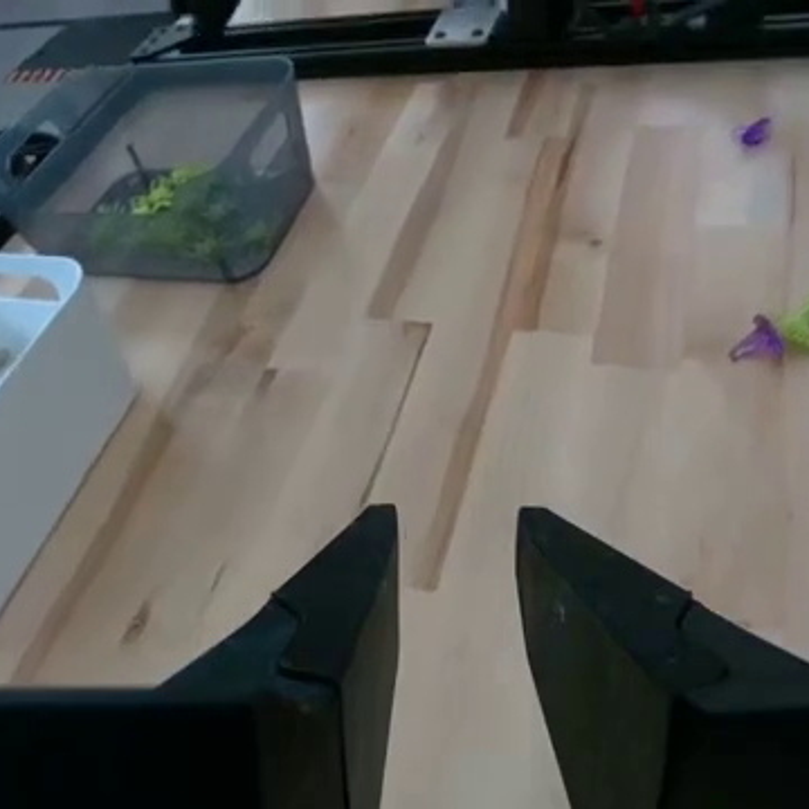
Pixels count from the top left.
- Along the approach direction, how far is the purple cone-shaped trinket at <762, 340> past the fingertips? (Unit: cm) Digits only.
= 24.6
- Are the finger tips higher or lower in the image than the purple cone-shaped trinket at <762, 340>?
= lower
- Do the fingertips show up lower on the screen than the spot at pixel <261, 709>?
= no
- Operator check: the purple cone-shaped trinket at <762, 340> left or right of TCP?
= right
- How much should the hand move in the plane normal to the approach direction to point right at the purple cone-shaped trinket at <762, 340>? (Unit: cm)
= 16.8 right, 3.2 down
